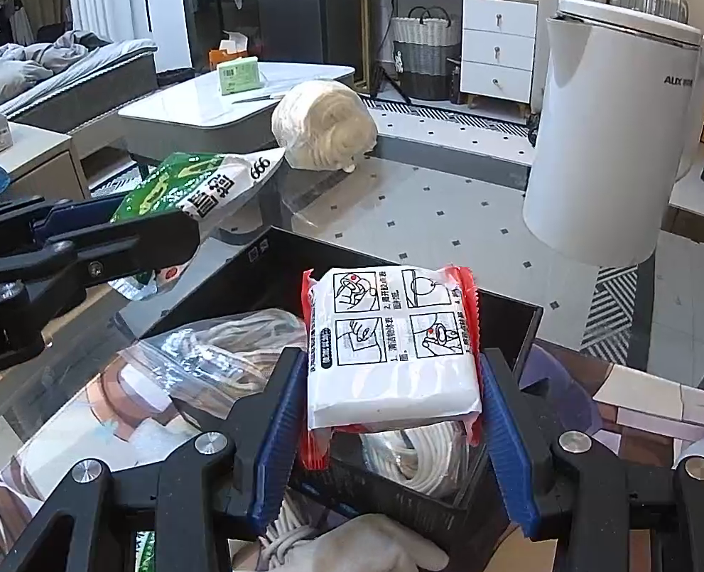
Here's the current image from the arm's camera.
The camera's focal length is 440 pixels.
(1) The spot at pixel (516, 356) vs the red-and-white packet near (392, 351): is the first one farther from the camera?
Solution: Yep.
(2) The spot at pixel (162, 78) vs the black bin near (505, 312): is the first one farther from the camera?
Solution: Yep.
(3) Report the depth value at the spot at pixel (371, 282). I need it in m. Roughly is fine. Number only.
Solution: 0.12
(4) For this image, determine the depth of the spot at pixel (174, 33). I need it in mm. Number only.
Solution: 2637
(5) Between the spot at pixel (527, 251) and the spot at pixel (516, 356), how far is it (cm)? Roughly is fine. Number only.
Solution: 18
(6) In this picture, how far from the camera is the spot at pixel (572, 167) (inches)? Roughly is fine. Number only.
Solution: 13
